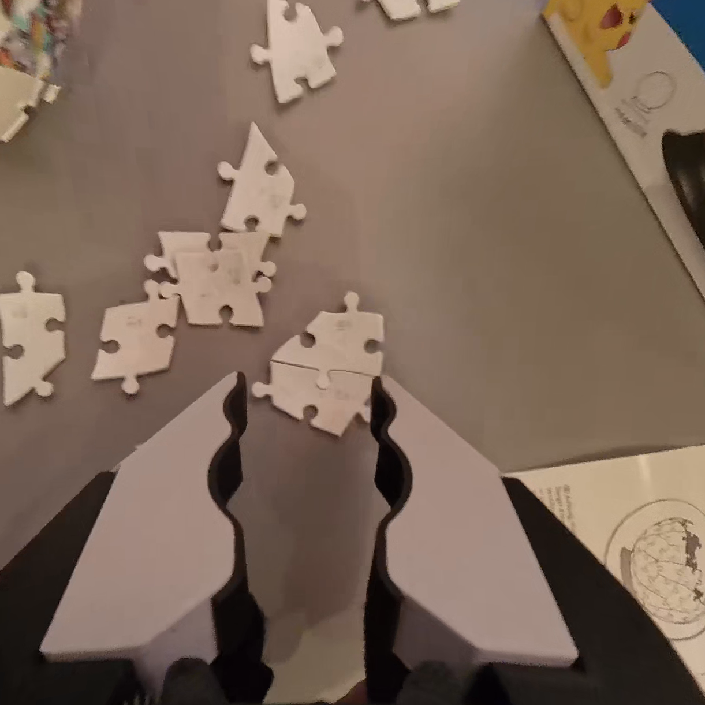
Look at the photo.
Compute the depth of the grey table at 475,230 in camera coordinates. Answer: 19.4 cm.
In terms of distance from the camera, by what margin does the spot at pixel 516,321 exceed the spot at pixel 325,605? Answer: 3.2 cm.
What's the z-distance of the spot at pixel 31,283 from the camera? Answer: 16.4 cm.
Estimate the distance between the camera and the spot at pixel 284,686. Answer: 14.9 cm.
depth from camera for the spot at pixel 245,492 Answer: 16.2 cm.
Measure the straight-line distance from the spot at pixel 284,686 to the grey table at 475,230. Answer: 18.5 cm.
